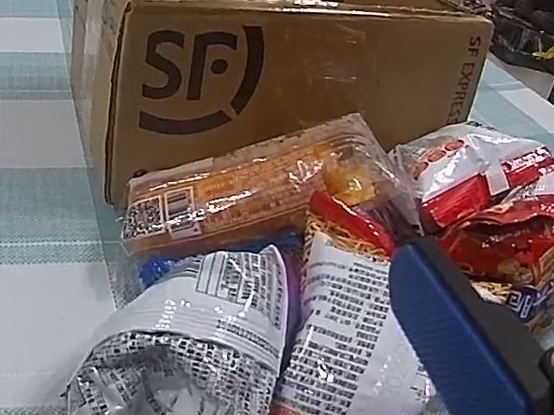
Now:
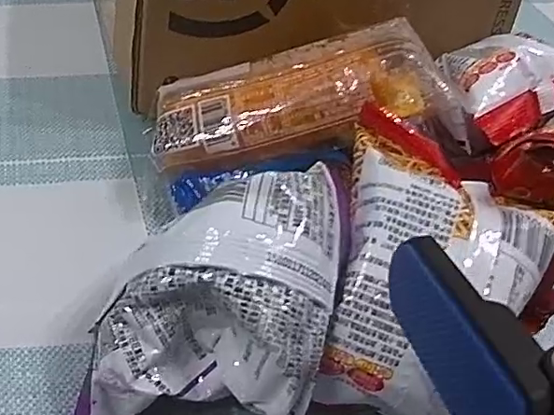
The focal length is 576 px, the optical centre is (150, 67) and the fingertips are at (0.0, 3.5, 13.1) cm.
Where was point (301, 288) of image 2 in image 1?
[249, 352]
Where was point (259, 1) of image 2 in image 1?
[222, 101]
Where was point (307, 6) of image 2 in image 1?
[267, 104]
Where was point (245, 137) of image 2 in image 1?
[206, 224]
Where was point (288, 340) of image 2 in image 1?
[235, 396]
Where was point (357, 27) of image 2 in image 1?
[313, 123]
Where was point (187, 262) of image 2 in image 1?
[146, 328]
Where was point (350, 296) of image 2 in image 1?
[297, 360]
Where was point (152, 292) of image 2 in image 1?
[116, 354]
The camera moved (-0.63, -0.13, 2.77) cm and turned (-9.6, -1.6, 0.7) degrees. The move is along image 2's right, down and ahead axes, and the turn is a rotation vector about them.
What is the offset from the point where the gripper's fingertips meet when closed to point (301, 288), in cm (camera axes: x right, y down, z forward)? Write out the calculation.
Match in image 1: (249, 352)
Lens distortion: too large to triangulate
Depth ≈ 16.3 cm
Right of the camera ≈ 4.6 cm
Down from the camera ≈ 6.8 cm
Offset = (right, down, depth) − fingertips = (4.6, 6.8, 16.3) − (0.0, 3.5, 13.1) = (4.6, 3.3, 3.2) cm
Between the fingers? no
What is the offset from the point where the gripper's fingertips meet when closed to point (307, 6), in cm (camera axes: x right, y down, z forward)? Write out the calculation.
Match in image 1: (267, 104)
Lens distortion: too large to triangulate
Depth ≈ 29.5 cm
Right of the camera ≈ 8.3 cm
Down from the camera ≈ -3.3 cm
Offset = (right, down, depth) − fingertips = (8.3, -3.3, 29.5) − (0.0, 3.5, 13.1) = (8.3, -6.8, 16.4) cm
Between the fingers? no
